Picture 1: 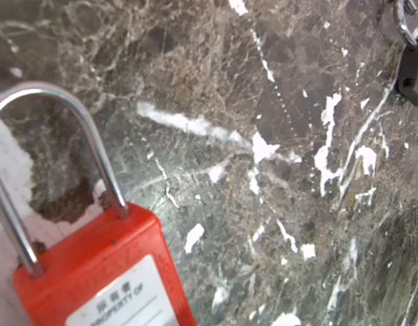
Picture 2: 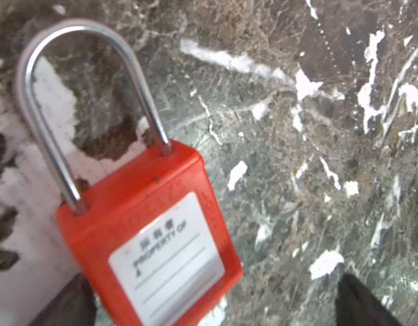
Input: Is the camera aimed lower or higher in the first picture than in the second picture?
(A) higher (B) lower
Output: A
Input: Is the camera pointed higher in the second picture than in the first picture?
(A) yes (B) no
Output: B
